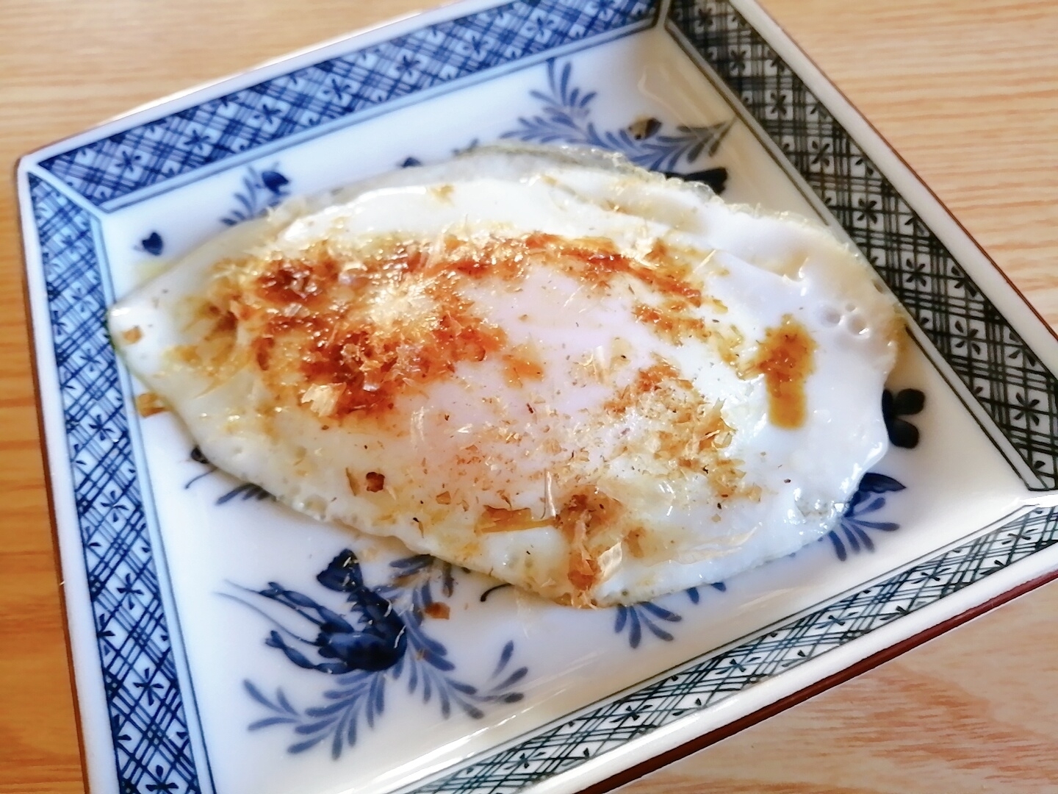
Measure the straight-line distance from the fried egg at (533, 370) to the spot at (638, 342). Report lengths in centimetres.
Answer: about 1.7 cm
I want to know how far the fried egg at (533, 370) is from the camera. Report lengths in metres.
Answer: about 0.167 m
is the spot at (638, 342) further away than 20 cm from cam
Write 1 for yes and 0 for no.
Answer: 0
